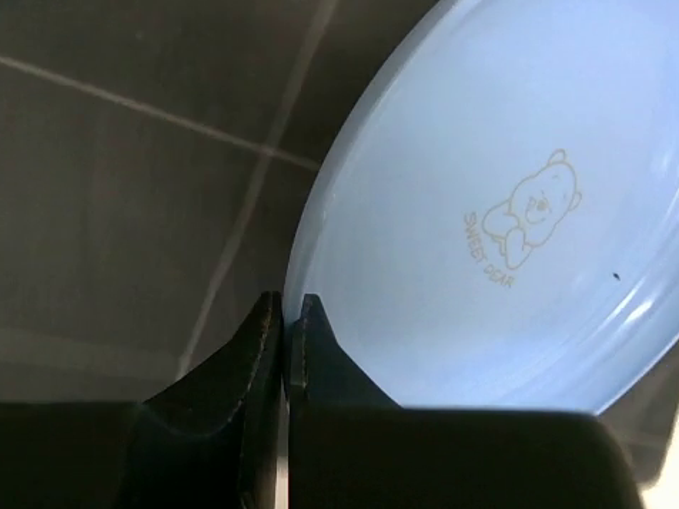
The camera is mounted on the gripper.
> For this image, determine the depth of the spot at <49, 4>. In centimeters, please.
Roughly 14 cm.
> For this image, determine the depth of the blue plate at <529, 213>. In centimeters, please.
Roughly 18 cm.
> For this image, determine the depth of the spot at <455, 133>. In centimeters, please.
Roughly 15 cm.
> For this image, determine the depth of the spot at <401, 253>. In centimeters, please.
Roughly 16 cm.
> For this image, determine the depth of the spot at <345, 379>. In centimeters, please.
Roughly 9 cm.
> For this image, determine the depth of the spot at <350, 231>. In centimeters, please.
Roughly 15 cm.
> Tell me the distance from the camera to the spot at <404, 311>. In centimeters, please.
Roughly 18 cm.
